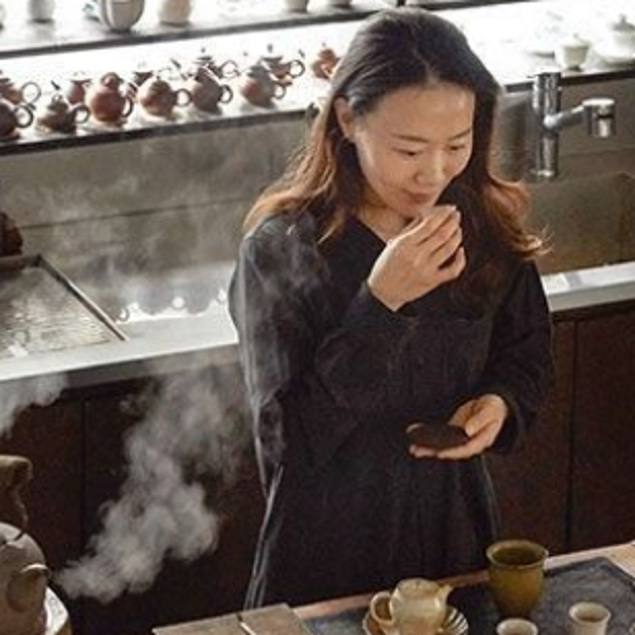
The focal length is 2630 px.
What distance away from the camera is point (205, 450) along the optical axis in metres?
5.01

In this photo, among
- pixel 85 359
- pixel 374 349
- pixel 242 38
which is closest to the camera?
pixel 374 349

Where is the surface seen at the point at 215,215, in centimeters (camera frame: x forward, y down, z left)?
(570, -22, 22)

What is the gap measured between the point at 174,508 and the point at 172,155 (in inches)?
36.5

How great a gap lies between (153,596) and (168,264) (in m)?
0.78

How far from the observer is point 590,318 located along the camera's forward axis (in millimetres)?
5307

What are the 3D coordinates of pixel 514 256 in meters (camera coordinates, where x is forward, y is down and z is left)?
(4.14, -0.10, -0.31)

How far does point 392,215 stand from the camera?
13.5 ft

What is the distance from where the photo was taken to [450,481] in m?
4.14

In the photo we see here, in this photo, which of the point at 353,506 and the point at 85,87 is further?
the point at 85,87

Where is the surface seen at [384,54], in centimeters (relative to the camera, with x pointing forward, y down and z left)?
(397, -40, -10)

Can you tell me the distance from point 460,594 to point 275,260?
0.58 meters

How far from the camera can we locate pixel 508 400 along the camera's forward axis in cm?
405

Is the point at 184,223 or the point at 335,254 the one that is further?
the point at 184,223

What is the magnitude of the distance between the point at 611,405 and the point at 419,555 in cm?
132

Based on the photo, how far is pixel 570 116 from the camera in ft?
18.8

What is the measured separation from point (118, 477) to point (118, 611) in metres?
0.28

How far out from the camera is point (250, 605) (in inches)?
166

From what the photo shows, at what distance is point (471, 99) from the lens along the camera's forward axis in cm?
399

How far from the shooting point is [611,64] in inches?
242

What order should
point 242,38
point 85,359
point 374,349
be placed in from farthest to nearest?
1. point 242,38
2. point 85,359
3. point 374,349

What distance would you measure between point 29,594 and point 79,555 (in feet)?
5.51

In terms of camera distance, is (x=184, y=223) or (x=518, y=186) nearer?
(x=518, y=186)
